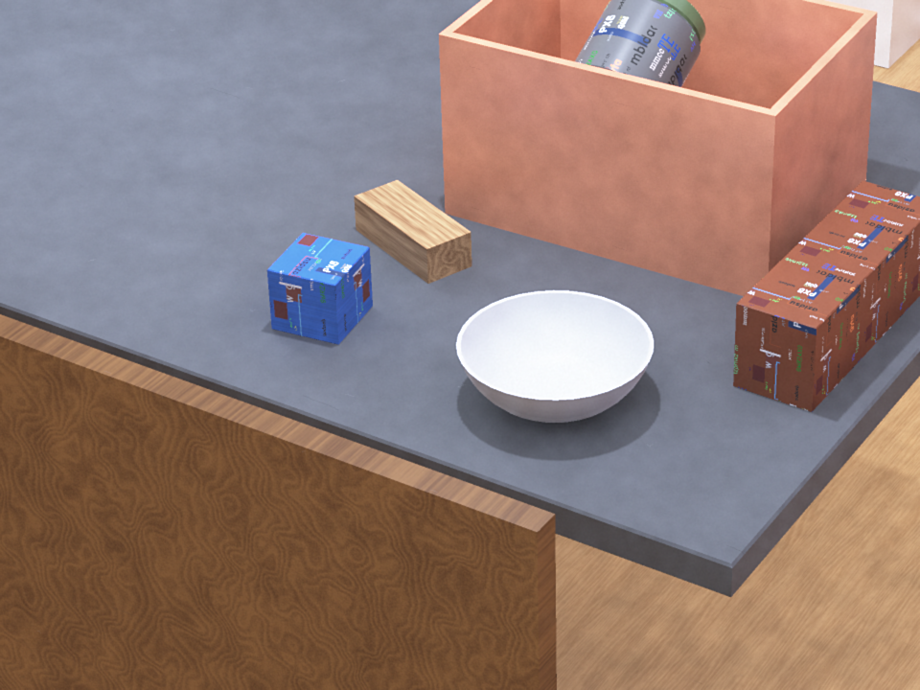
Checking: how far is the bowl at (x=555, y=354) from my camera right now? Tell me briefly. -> Around 2.02 m.
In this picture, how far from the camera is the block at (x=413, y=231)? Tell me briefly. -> Maybe 2.13 m.
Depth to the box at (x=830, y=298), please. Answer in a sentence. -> It's roughly 1.95 m from the lens.
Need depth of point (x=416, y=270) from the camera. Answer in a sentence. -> It's roughly 2.13 m from the lens.
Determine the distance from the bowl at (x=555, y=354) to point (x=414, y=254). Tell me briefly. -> Around 0.18 m, point to point.
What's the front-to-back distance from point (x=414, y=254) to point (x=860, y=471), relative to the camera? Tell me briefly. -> Looks like 0.85 m.
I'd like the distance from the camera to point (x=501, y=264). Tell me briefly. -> Around 2.15 m.
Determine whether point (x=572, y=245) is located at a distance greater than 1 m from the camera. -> yes
